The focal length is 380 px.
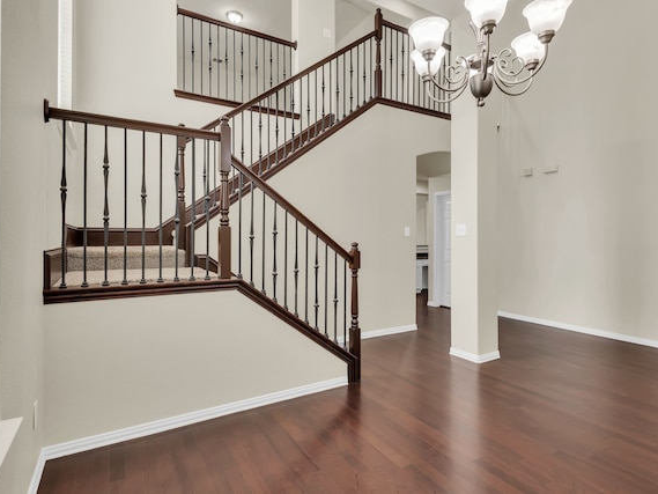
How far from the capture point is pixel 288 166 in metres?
3.91

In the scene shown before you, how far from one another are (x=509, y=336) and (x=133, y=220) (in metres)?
4.39

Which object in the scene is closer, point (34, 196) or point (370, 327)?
point (34, 196)

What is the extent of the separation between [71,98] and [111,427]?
2946mm

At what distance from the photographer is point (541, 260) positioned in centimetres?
495

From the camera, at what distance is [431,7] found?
11.5 ft

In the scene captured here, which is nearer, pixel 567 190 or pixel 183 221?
pixel 183 221

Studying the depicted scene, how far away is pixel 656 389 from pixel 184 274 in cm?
363

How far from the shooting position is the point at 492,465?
1.93m

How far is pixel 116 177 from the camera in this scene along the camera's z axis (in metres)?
3.83

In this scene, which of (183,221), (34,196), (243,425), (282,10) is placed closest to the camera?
(34,196)

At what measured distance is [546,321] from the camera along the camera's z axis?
4.92 metres

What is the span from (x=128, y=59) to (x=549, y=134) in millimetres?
5053

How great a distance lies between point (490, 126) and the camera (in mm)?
3600

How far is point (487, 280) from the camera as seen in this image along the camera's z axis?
358 centimetres

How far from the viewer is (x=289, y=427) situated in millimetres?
2324

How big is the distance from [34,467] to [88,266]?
56.7 inches

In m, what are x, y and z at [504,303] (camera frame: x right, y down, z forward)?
(2.54, 0.82, 5.45)

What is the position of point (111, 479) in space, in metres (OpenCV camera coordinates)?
(-1.07, 1.14, 1.84)

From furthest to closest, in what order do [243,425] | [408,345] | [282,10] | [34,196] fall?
[282,10] → [408,345] → [243,425] → [34,196]

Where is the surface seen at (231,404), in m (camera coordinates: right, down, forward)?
(-0.65, 1.05, 2.51)

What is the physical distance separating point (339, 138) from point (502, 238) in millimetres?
2907
